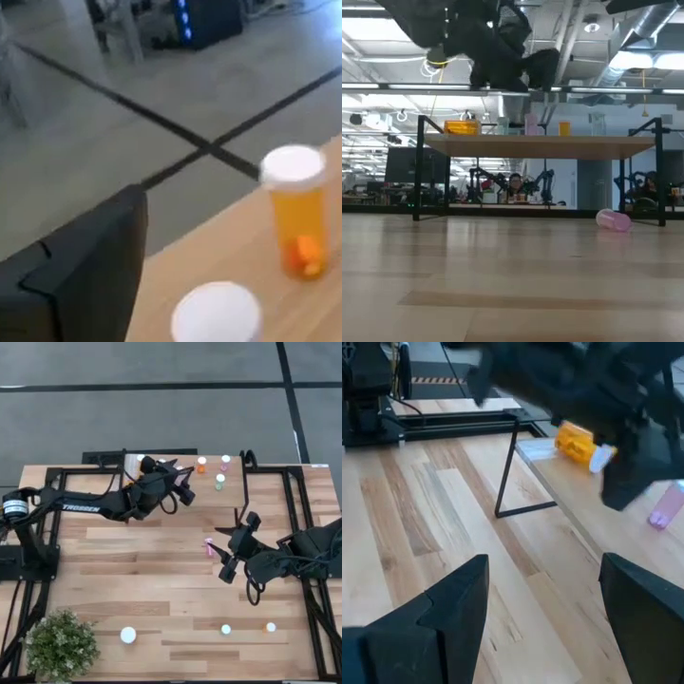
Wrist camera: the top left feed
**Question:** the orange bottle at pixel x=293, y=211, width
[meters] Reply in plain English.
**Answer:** The true width of the orange bottle at pixel x=293, y=211 is 0.023m.

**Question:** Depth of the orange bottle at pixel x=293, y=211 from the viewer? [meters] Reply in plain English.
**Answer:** In this image, the depth of the orange bottle at pixel x=293, y=211 is roughly 0.194m.

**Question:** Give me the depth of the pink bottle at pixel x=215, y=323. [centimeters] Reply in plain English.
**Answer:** The camera is separated from the pink bottle at pixel x=215, y=323 by 12.9cm.

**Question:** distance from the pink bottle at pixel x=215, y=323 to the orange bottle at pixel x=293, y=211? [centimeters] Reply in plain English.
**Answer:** The distance separating the pink bottle at pixel x=215, y=323 and the orange bottle at pixel x=293, y=211 is roughly 7.6cm.

